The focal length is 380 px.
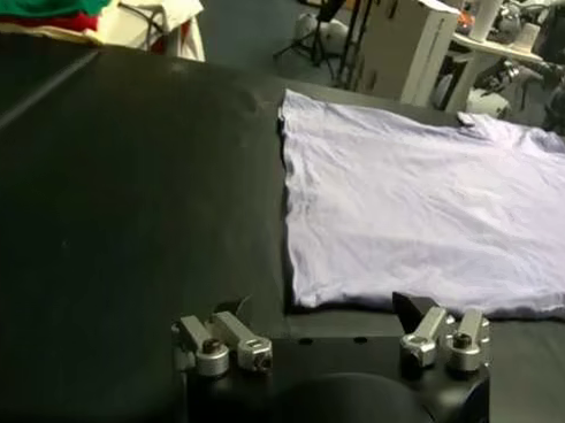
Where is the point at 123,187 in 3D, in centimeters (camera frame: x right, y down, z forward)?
(-14.9, -2.2, 36.8)

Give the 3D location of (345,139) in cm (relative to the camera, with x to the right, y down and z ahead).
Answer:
(8.9, -10.1, 52.5)

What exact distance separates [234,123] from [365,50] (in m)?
1.60

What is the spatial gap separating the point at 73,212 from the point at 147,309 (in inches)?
4.88

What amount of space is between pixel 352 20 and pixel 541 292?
339.0 centimetres

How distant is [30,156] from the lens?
38.1cm

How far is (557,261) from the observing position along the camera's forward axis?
39.3cm

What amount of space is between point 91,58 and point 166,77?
0.12 metres

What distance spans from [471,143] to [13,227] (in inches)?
23.92

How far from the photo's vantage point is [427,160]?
52.4cm

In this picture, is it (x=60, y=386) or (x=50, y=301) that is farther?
(x=50, y=301)

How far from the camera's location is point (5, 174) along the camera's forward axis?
0.35m

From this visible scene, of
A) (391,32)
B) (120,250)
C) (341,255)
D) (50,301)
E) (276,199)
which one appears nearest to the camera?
(50,301)

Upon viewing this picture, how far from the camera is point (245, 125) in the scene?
50.9 cm

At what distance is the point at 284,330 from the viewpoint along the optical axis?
275 millimetres

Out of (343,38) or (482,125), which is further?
(343,38)

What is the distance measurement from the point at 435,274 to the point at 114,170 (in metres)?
0.33

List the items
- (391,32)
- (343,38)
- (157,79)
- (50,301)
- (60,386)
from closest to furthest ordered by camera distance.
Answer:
(60,386) → (50,301) → (157,79) → (391,32) → (343,38)

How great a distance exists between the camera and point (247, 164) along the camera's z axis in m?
0.44

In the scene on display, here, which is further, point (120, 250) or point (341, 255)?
point (341, 255)

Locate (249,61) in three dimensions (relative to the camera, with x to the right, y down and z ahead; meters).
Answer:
(-0.267, -1.227, 3.121)

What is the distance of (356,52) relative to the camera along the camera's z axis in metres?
2.23

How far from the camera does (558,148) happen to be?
0.64 m
